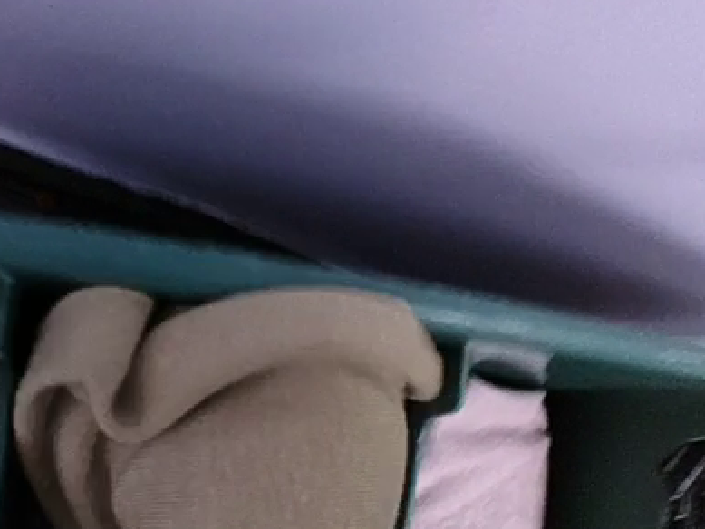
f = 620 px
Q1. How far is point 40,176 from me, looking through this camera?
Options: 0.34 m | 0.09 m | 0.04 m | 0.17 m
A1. 0.17 m

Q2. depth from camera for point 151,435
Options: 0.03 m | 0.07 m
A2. 0.07 m

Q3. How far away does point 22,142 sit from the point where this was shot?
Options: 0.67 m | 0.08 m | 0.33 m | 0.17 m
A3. 0.17 m

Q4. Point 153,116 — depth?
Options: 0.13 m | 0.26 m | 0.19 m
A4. 0.13 m

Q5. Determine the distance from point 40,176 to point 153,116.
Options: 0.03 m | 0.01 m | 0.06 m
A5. 0.06 m

